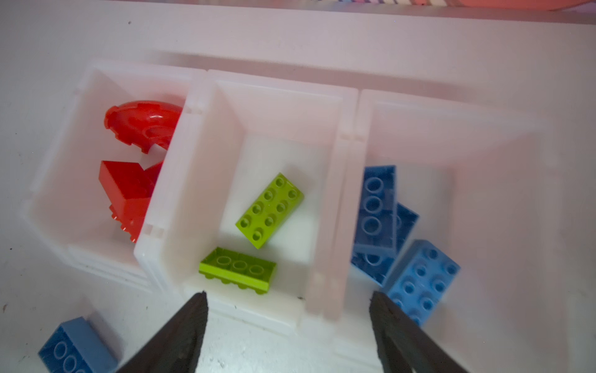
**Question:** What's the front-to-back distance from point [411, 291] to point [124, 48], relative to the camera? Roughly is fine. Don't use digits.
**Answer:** thirteen centimetres

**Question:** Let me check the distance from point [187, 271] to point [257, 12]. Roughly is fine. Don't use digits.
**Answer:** thirty-one centimetres

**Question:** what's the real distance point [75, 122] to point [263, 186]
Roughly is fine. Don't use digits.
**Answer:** seventeen centimetres

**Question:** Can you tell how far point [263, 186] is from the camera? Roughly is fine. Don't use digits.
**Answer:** twenty-two centimetres

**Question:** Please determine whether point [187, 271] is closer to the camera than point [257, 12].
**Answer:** yes

